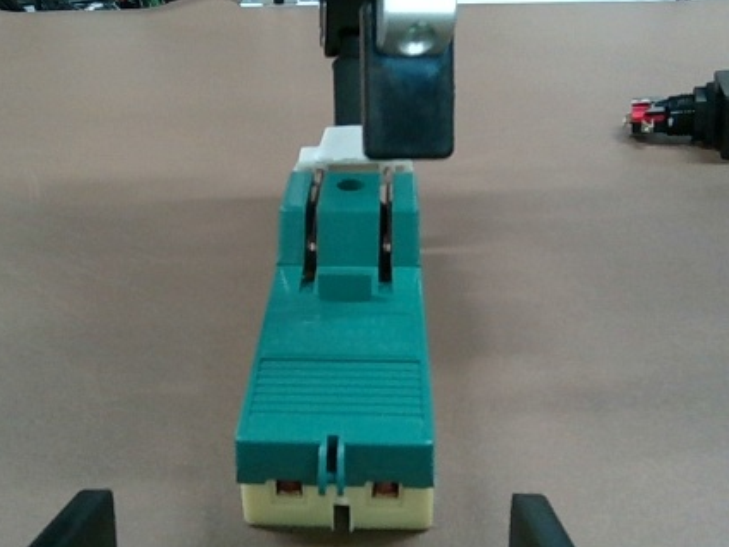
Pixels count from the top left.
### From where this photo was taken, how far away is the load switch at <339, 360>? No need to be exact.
approximately 6 inches

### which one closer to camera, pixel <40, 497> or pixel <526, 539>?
pixel <526, 539>

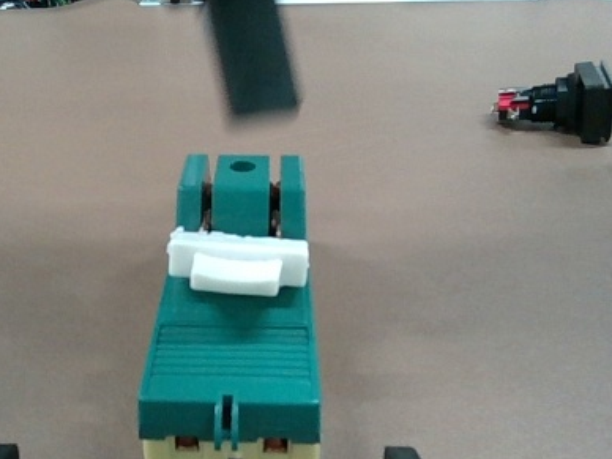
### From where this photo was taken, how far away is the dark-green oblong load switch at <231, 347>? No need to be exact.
approximately 6 inches

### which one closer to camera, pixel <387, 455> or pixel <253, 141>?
pixel <387, 455>

